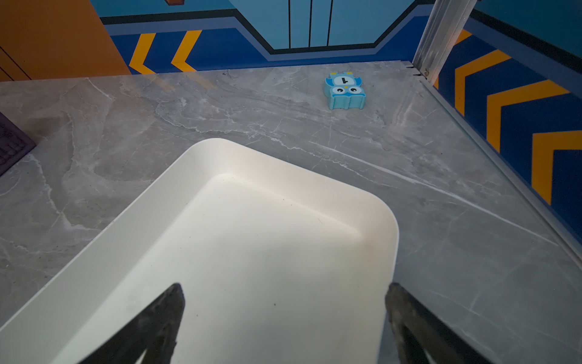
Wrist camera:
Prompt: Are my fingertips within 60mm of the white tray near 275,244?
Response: No

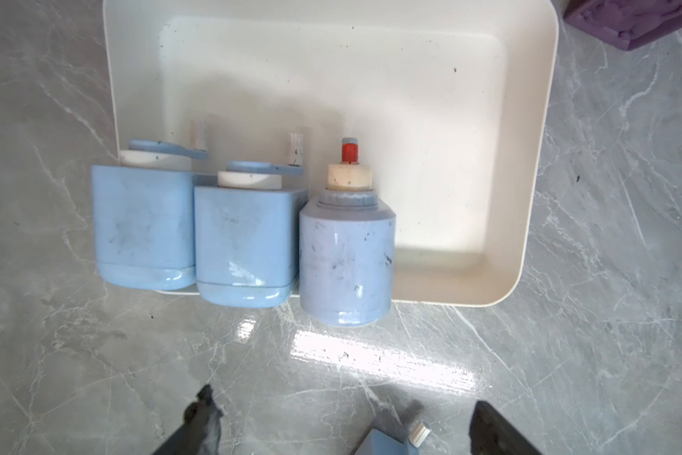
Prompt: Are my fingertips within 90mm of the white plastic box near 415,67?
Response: No

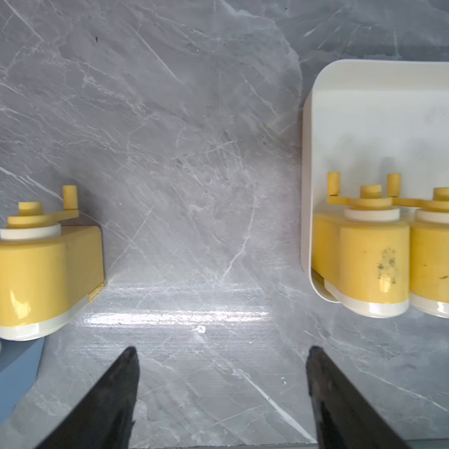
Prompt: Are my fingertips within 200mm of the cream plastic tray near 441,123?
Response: No

